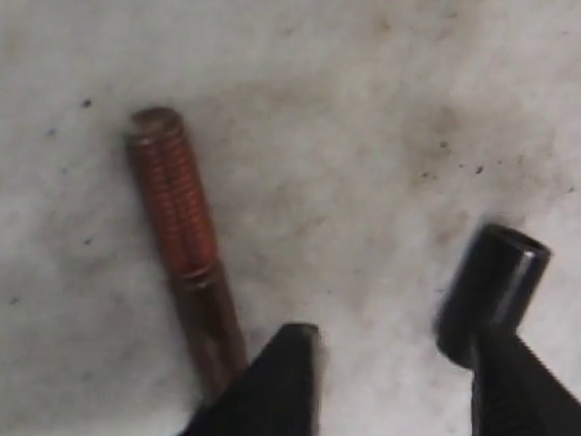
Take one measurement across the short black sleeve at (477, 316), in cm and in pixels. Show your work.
Actual span ≈ 3.6 cm
Edge pixels: (455, 364), (519, 232)
Span in the image = √((519 − 455)² + (364 − 232)²) = 147 px
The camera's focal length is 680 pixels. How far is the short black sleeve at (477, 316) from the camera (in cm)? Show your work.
Distance = focal length × actual span / span in the image = 680 × 3.6 / 147 = 16.7 cm
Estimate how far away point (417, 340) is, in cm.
17.3
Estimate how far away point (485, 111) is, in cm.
15.5
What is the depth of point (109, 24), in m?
0.100
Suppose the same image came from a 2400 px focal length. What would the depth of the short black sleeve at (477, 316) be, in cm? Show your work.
Distance = focal length × actual span / span in the image = 2400 × 3.6 / 147 = 58.8 cm
